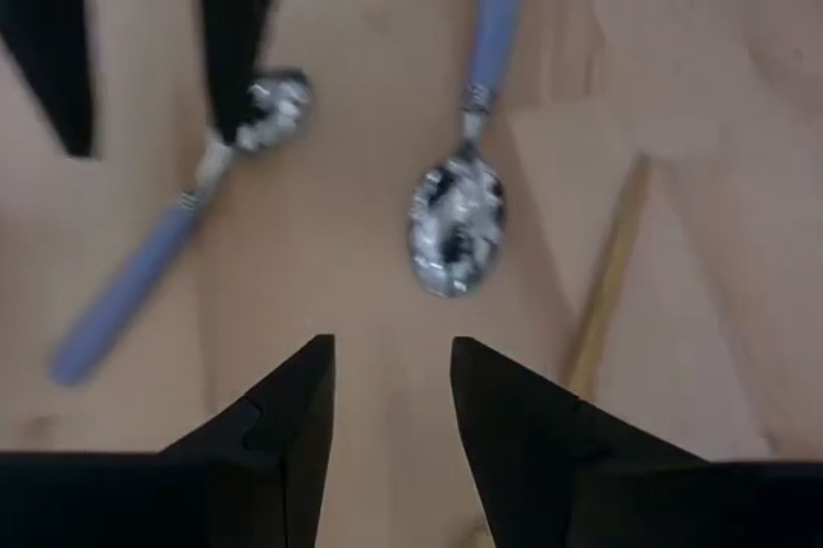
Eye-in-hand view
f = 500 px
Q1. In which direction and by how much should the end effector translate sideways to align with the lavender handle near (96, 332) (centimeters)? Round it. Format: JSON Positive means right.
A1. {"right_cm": -12}

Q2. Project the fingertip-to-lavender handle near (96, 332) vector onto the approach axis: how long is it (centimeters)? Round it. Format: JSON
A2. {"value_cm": 9}

